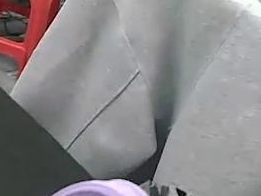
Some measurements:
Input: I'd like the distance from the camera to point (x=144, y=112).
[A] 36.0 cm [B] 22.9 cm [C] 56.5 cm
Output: C
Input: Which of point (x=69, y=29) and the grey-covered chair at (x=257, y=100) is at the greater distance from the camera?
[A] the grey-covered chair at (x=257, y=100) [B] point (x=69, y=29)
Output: B
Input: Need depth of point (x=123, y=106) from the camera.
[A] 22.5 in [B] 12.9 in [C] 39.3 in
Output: A
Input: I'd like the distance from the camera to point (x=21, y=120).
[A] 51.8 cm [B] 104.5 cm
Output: A
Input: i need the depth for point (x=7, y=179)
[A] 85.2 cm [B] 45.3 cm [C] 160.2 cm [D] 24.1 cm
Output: B
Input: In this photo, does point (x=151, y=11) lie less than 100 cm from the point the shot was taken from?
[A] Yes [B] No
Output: A
